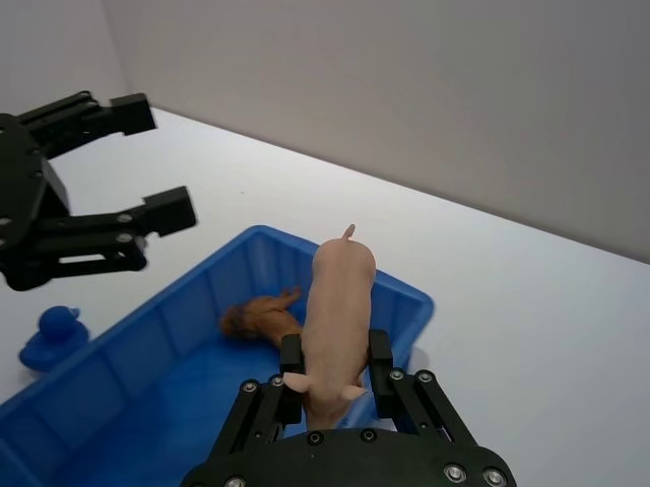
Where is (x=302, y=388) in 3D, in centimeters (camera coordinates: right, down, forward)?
(-0.8, 5.4, 14.8)

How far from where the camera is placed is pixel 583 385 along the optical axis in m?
0.32

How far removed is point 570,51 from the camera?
37.6 cm

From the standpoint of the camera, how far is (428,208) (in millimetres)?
512

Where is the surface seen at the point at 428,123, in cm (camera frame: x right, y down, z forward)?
(13.1, -15.1, 49.7)

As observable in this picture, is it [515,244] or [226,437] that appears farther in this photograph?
[515,244]

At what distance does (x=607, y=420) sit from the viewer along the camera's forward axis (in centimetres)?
29.8

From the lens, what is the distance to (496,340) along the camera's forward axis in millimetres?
355

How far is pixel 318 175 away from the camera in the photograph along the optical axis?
576 mm

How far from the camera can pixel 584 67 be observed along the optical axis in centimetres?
37.7

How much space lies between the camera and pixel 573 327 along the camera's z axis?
1.202 ft

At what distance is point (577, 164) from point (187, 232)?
17.52 inches

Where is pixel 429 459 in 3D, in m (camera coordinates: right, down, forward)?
(0.027, 0.056, 0.103)

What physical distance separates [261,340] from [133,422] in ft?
0.37

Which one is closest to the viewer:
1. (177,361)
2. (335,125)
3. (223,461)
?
(223,461)

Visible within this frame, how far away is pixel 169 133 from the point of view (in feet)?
2.27

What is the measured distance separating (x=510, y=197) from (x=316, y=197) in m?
0.24

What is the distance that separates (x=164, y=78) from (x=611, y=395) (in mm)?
795

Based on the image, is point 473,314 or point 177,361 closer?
point 177,361

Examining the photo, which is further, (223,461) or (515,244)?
(515,244)

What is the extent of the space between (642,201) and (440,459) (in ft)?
1.45

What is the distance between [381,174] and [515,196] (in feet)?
0.60

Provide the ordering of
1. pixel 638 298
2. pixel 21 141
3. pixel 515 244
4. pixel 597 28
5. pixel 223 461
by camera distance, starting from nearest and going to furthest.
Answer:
pixel 223 461
pixel 21 141
pixel 597 28
pixel 638 298
pixel 515 244
